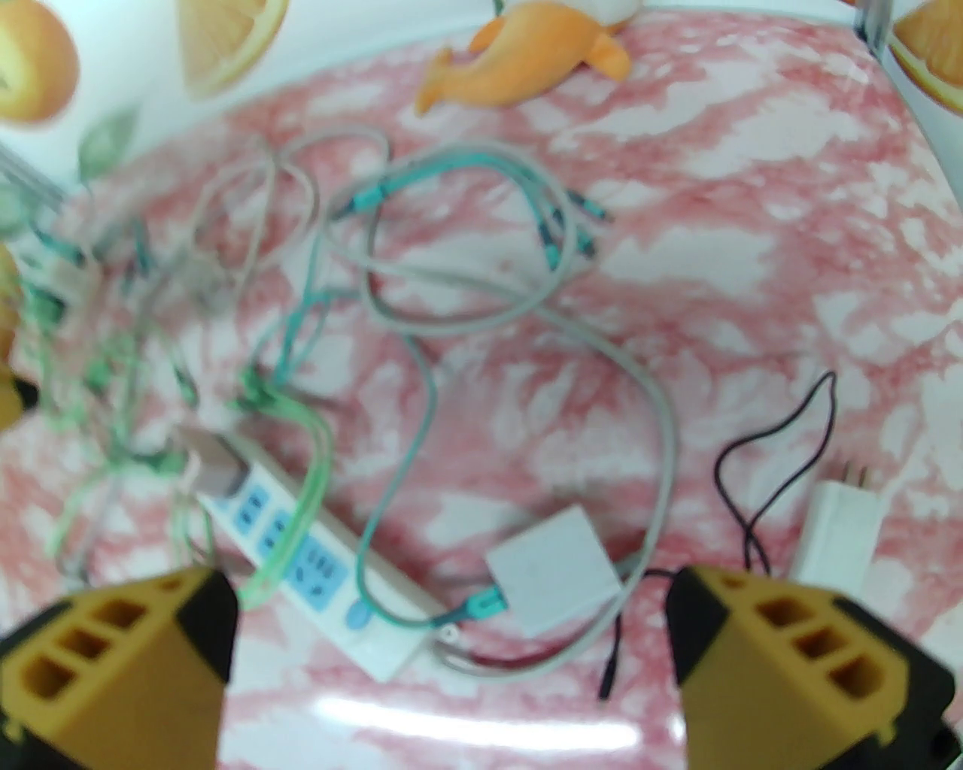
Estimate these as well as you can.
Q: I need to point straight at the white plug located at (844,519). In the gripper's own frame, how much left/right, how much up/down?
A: Right 0.189 metres / down 0.062 metres.
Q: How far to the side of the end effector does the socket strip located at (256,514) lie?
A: Left 0.116 metres.
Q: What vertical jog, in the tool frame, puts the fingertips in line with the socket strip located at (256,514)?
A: Down 0.116 metres.
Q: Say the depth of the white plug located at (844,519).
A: 0.173 metres.
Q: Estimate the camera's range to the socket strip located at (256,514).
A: 0.268 metres.
